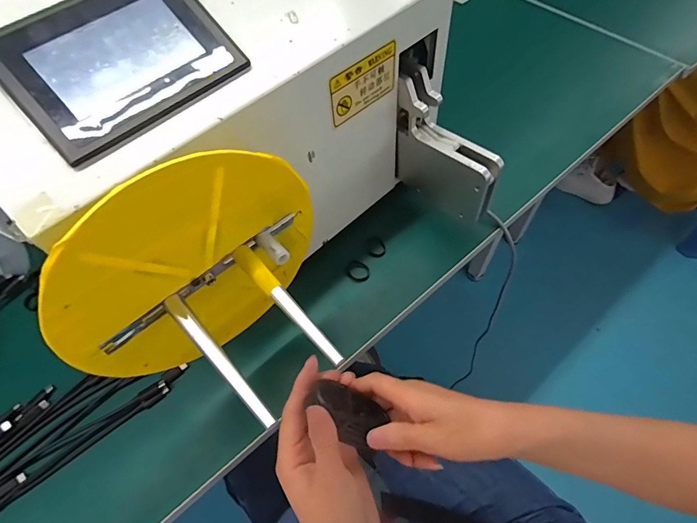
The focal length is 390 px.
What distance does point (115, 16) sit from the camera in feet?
0.901

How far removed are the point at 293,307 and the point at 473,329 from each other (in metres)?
1.182

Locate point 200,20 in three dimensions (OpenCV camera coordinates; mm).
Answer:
(-106, -172, 289)

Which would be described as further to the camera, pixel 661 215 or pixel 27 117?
pixel 661 215

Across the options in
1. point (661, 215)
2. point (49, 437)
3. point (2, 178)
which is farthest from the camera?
point (661, 215)

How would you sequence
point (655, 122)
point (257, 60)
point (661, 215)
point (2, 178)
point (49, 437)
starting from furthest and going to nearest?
point (661, 215)
point (655, 122)
point (49, 437)
point (257, 60)
point (2, 178)

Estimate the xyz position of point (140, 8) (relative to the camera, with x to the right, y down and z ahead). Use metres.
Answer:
(-0.143, -0.174, 0.279)

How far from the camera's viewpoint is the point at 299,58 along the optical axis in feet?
0.997

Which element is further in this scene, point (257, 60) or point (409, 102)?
point (409, 102)

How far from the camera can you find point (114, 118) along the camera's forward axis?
0.261 metres

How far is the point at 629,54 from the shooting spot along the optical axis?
2.160ft

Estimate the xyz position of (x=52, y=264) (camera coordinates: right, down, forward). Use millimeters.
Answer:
(-154, 2, 208)

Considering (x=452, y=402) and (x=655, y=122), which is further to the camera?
(x=655, y=122)

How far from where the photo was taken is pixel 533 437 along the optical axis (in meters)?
0.271

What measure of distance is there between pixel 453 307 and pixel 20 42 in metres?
1.257

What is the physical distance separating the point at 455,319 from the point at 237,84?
1206 millimetres

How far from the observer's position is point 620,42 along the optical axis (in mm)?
659

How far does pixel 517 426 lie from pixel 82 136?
1.143ft

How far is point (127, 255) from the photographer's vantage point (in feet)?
0.782

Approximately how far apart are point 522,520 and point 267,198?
18.00 inches

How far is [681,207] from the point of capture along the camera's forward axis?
1.117 meters

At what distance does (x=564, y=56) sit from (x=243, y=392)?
0.868m

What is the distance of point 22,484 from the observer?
0.370 metres
